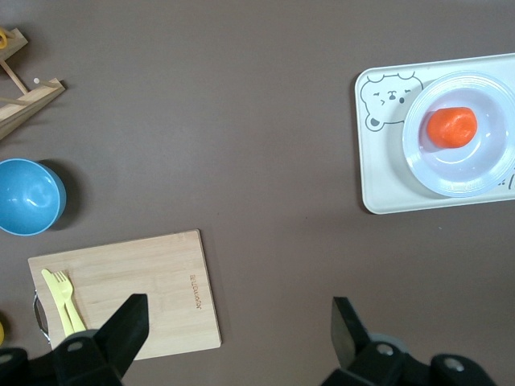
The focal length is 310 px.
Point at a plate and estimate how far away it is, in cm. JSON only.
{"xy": [467, 170], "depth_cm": 58.3}
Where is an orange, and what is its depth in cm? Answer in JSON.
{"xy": [453, 125], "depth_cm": 52.6}
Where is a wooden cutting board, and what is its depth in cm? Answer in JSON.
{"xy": [163, 267], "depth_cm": 58.8}
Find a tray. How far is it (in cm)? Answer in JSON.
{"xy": [390, 188], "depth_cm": 58.5}
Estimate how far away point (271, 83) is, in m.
0.564
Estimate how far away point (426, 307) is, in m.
0.614
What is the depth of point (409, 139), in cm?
57.5
